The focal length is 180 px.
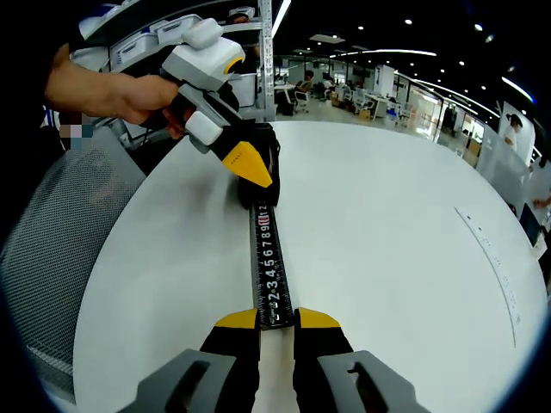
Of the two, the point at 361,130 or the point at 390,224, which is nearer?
the point at 390,224

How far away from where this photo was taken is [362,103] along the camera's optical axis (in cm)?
351.4

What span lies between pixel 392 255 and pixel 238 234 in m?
0.161

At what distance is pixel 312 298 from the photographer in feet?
0.441

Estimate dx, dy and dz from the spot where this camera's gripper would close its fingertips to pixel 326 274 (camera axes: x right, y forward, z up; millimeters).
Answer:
(39, 24, 14)

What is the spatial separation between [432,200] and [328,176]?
192 millimetres

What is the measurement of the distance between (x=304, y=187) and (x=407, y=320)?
201 mm

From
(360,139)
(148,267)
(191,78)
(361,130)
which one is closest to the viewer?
(191,78)

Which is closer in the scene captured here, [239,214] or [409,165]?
[239,214]

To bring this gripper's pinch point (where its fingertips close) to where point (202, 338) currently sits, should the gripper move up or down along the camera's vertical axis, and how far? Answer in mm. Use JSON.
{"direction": "down", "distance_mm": 28}

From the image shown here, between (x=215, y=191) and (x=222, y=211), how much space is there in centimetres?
4.7

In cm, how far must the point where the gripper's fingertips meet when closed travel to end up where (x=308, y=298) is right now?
2.3

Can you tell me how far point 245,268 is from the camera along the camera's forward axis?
0.156 metres

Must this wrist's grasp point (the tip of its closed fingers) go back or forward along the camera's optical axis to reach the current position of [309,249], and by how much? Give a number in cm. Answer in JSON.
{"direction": "forward", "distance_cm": 4.5}

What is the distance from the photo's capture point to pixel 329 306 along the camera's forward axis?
0.423 ft

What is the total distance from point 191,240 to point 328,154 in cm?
27.7

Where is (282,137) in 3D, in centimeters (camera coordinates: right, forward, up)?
(1.2, 39.1, 19.2)

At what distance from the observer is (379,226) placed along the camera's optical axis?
0.188 metres

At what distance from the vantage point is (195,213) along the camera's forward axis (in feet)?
0.682

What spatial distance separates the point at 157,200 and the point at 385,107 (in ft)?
16.801

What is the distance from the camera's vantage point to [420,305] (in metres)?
0.116

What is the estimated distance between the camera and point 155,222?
0.199m

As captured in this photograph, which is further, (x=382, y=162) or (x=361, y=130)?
(x=361, y=130)

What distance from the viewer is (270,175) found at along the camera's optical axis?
190 mm

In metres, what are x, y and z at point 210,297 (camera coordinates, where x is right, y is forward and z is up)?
(-0.056, 0.135, -0.064)

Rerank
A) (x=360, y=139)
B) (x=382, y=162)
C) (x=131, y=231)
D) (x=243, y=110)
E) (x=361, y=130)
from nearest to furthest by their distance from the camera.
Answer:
(x=131, y=231), (x=382, y=162), (x=360, y=139), (x=361, y=130), (x=243, y=110)

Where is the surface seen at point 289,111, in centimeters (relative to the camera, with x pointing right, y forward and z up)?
(26.5, 348.3, 238.8)
